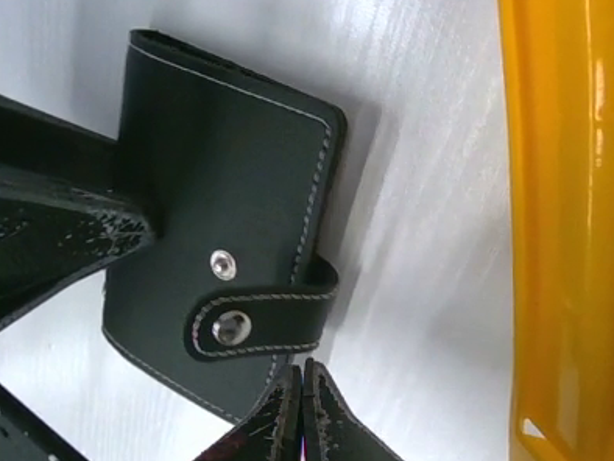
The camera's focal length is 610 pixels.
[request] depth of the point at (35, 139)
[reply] Approx. 19.1 cm
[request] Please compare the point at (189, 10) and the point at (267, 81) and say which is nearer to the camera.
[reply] The point at (267, 81)
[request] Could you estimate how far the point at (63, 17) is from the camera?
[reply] Approx. 21.7 cm
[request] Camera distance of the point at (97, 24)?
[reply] Approx. 20.9 cm
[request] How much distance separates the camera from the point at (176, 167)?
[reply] Approx. 18.1 cm
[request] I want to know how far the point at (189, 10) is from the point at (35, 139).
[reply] Approx. 6.1 cm
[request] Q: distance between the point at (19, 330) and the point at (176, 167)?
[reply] Approx. 15.3 cm
